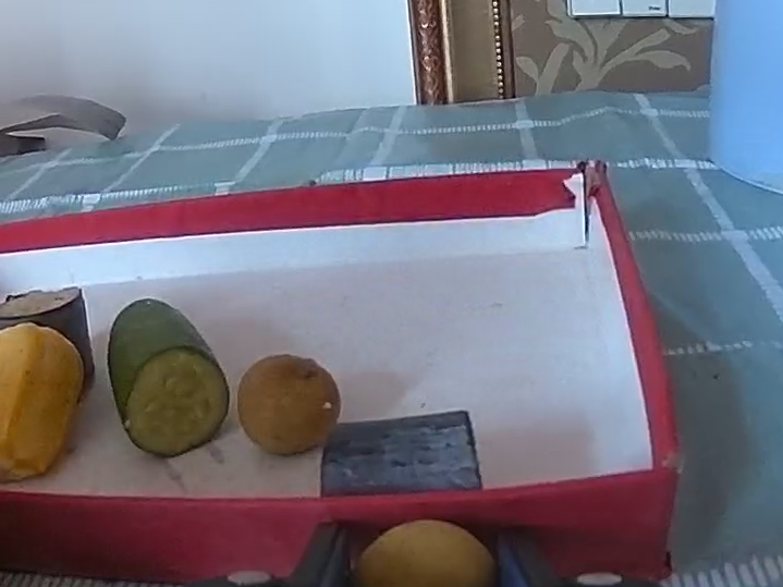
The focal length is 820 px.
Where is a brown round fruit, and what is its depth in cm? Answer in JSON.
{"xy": [289, 405], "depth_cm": 23.0}
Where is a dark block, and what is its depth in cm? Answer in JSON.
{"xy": [403, 454], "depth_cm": 18.1}
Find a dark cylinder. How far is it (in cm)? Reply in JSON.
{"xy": [44, 316], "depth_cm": 25.8}
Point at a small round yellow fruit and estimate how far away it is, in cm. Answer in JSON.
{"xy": [425, 585], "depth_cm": 13.0}
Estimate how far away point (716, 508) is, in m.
0.204
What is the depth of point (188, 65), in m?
0.777
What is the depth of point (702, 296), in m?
0.311
